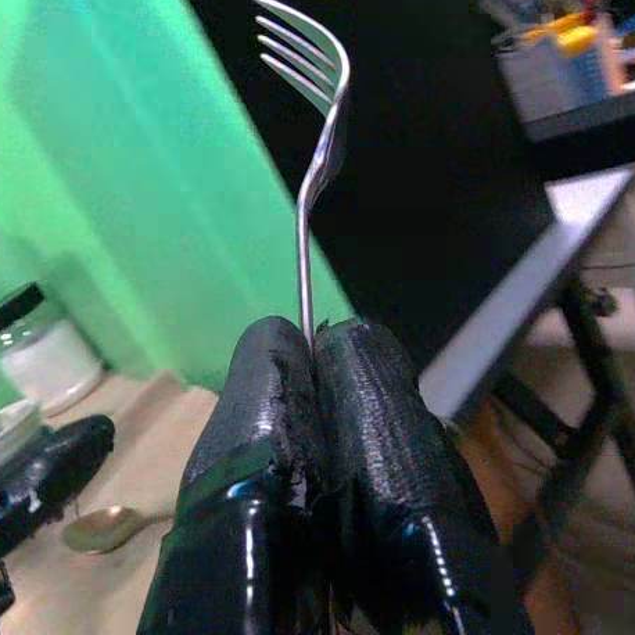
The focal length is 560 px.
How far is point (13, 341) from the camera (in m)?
0.646
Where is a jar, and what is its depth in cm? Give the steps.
Position in the image: (45, 358)
Opposite edges: (3, 299), (75, 400)
Apparent size = √((75 − 3)² + (400 − 299)²) = 124 px
True size ≈ 14.7 cm
Depth = focal length × true size ÷ apparent size = 560 × 14.7 ÷ 124 = 66.4 cm
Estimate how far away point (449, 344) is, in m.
0.428
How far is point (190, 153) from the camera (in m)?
0.339
